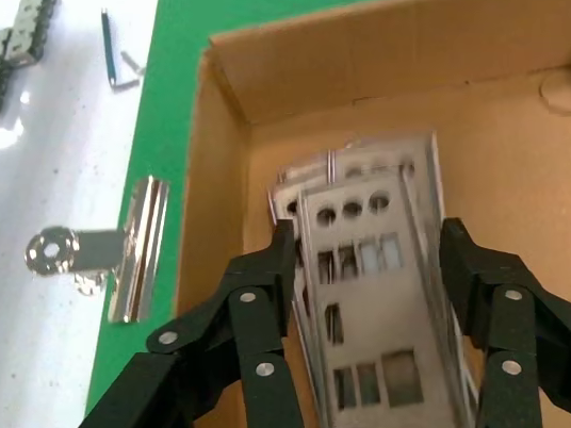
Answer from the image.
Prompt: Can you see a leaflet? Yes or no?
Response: No.

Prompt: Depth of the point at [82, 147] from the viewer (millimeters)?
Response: Roughly 446 mm from the viewpoint.

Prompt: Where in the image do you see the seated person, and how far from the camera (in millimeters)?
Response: This image doesn't seem to have a seated person in it.

